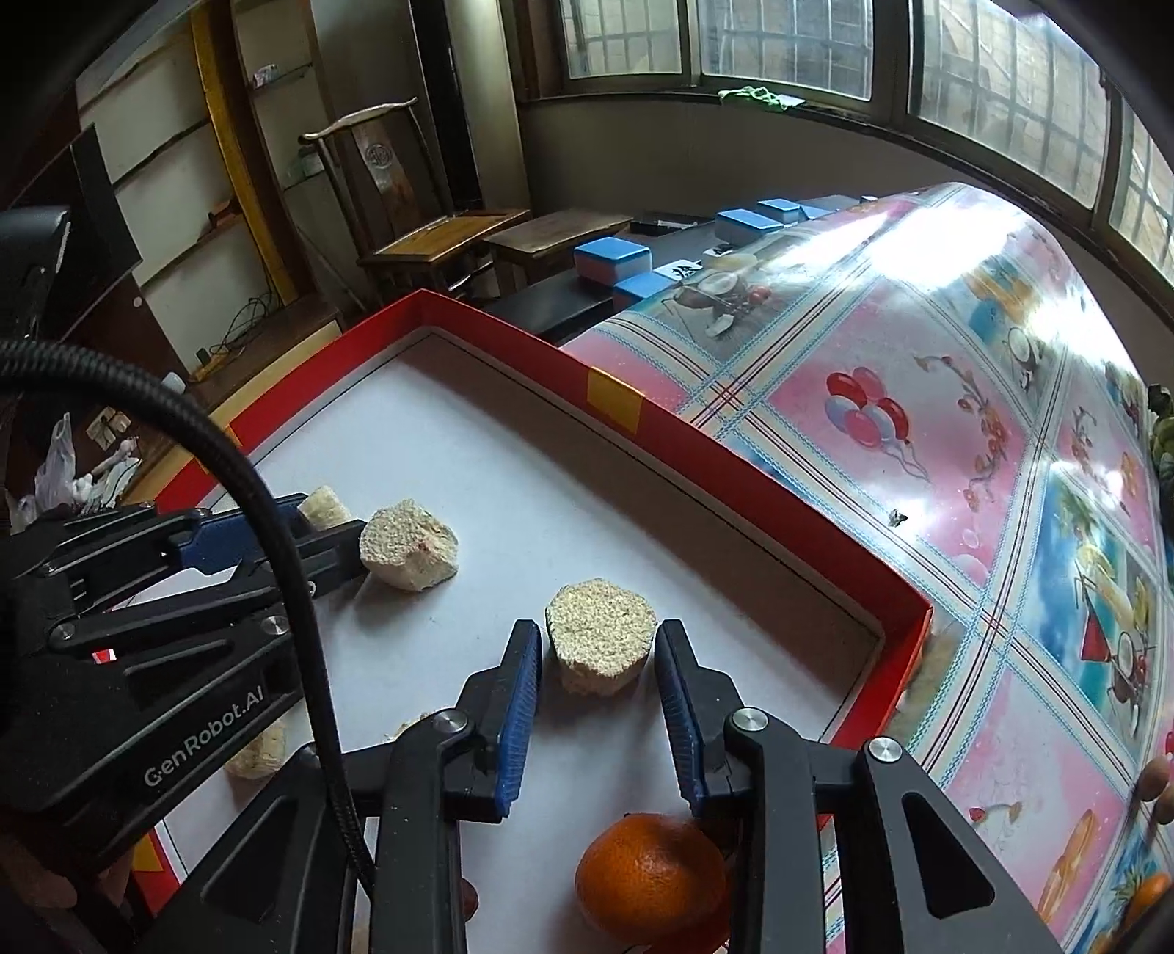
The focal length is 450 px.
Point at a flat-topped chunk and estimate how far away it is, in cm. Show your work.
Position in the image: (600, 635)
Endpoints: (588, 580), (621, 689)
Apparent size = √((621 - 588)² + (689 - 580)²) = 114 px
Actual size ≈ 3.1 cm
Depth = focal length × actual size / apparent size = 450 × 3.1 / 114 = 12.2 cm
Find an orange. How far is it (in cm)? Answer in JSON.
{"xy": [650, 873], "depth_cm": 7.0}
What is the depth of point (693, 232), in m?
0.30
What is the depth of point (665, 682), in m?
0.10
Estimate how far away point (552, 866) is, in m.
0.09
